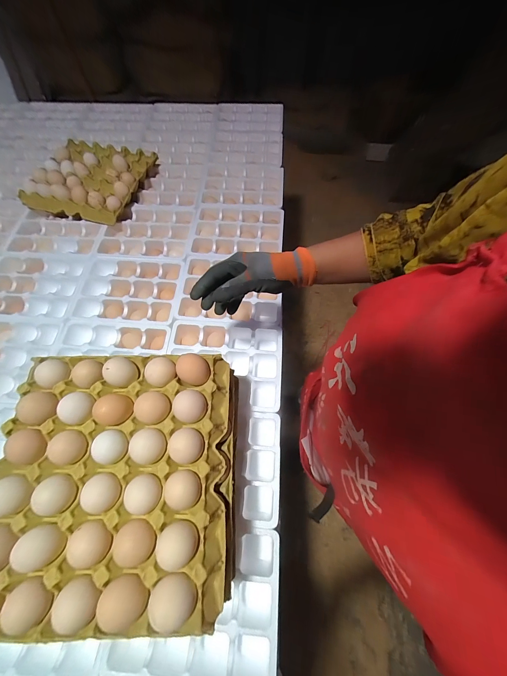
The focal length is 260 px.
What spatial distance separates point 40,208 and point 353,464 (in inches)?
38.04

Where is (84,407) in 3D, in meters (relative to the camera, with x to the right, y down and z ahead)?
(-0.220, 0.091, 0.332)

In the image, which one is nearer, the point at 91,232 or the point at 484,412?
the point at 484,412

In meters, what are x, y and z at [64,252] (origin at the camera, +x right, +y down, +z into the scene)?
(-0.502, -0.228, 0.680)

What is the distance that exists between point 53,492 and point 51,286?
1.754 ft

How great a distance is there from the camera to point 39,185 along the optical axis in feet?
2.34

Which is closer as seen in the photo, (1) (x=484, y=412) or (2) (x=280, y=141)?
(1) (x=484, y=412)

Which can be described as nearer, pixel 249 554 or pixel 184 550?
pixel 184 550

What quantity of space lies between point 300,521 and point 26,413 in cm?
117.4

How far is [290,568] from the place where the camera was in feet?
3.41

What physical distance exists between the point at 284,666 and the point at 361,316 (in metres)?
1.29

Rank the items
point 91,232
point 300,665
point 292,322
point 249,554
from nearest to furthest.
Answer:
1. point 249,554
2. point 91,232
3. point 300,665
4. point 292,322

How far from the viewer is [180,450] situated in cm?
30.5

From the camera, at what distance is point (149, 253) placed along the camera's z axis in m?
0.70

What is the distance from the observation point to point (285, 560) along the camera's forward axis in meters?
1.05

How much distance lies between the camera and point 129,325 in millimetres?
574

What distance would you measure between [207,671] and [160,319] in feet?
1.94

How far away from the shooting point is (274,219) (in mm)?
738

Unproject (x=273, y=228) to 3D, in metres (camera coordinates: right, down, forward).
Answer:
(0.055, -0.307, 0.718)

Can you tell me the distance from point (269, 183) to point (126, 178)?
0.42m

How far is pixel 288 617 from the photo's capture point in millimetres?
953

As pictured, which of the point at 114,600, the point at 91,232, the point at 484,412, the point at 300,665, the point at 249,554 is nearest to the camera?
the point at 484,412

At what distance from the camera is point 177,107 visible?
1.03 m
